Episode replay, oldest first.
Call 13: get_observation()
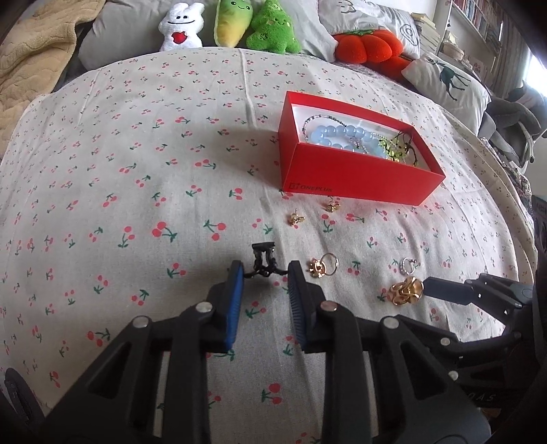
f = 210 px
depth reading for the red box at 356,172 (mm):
167
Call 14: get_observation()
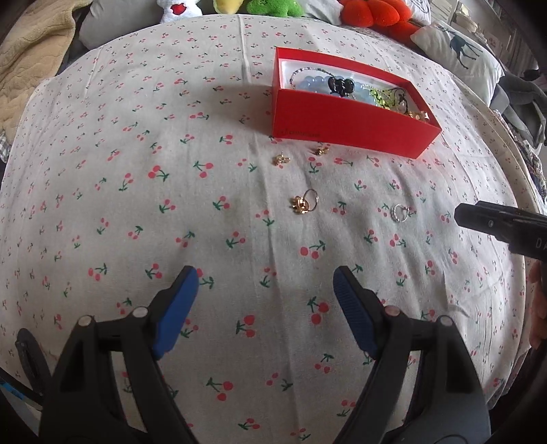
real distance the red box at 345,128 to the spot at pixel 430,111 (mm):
117
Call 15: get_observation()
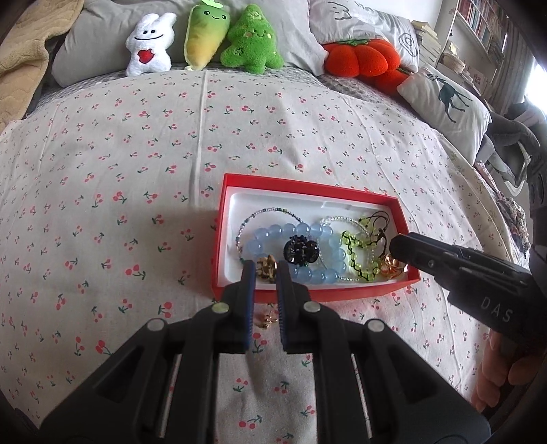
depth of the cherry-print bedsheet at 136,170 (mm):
208
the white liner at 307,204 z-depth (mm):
184
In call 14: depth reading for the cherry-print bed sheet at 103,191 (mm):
139
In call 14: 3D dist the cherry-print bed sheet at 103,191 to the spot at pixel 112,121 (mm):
109
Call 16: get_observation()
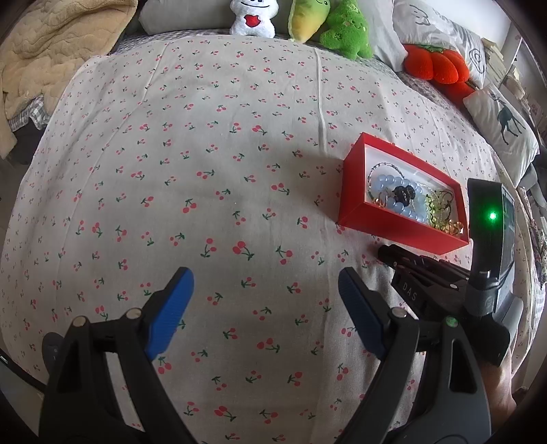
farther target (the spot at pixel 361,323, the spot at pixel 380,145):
spot at pixel 380,145
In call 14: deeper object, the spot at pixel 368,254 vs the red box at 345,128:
red box at 345,128
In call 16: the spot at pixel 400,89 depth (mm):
333
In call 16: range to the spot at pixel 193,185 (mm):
203
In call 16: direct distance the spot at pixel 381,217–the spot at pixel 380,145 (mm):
90
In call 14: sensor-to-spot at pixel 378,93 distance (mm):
190
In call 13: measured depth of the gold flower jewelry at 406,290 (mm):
127
